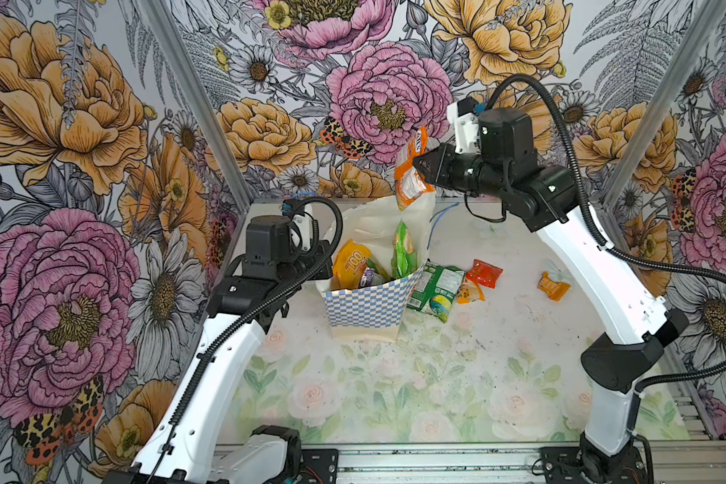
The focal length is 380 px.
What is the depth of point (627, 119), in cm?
106.3
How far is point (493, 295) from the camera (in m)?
1.008
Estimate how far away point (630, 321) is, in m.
0.461
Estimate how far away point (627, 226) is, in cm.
119.0
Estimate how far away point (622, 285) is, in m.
0.473
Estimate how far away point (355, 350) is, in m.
0.909
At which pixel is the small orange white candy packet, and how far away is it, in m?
(470, 291), 0.992 m
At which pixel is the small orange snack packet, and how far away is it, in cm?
(556, 291), 101.2 cm
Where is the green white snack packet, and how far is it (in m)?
(434, 289), 0.987 m
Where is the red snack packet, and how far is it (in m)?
(485, 274), 1.012 m
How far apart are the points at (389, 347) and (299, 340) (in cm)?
21.8
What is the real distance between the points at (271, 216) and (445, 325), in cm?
53.8
